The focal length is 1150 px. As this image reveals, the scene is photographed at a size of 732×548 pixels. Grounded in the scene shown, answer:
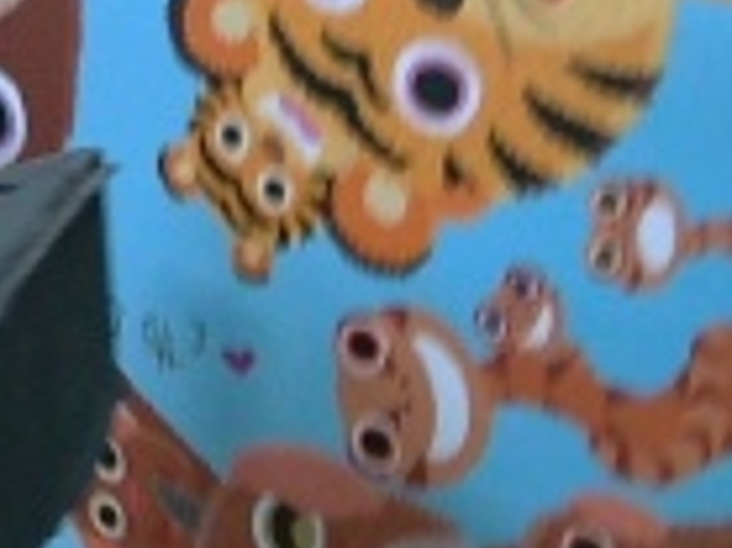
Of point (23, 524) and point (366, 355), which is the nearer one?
point (23, 524)

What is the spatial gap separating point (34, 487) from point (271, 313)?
29mm

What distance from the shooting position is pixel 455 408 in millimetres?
97

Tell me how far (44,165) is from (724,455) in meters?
0.058

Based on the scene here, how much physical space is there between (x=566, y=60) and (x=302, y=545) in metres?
0.051

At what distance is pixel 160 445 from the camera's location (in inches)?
4.43

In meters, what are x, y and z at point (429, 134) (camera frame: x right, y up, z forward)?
(0.005, 0.011, 0.092)

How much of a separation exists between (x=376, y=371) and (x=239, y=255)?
16 mm

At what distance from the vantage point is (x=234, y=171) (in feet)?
0.331

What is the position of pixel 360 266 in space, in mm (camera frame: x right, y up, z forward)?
(0, 1, 98)

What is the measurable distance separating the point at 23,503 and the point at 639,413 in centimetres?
4.6

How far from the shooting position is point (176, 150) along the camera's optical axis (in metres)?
0.103

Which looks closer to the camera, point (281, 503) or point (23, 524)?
point (23, 524)

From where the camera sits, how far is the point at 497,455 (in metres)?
0.097

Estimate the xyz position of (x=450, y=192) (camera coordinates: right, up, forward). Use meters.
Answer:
(0.007, 0.007, 0.093)

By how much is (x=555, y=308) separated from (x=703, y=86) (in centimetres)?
2.1

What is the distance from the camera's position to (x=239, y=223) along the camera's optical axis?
10.2 centimetres

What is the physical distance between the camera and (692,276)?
3.42 inches

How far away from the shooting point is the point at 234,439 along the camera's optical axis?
10.7cm

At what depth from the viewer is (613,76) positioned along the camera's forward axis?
0.279ft
